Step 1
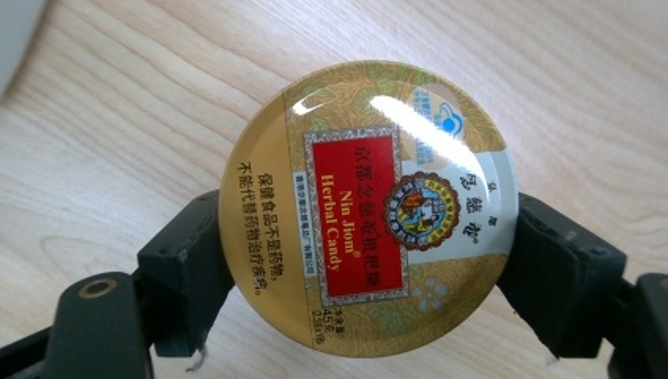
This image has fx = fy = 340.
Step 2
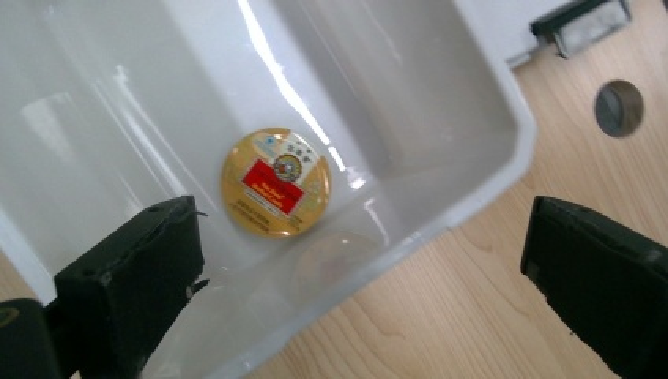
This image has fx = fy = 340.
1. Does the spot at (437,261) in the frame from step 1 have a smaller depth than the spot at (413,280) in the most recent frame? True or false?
True.
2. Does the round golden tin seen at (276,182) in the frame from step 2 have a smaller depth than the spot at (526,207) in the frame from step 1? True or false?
False.
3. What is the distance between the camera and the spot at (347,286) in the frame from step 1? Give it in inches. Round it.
~3 inches.
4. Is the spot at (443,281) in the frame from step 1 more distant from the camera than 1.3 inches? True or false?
True.
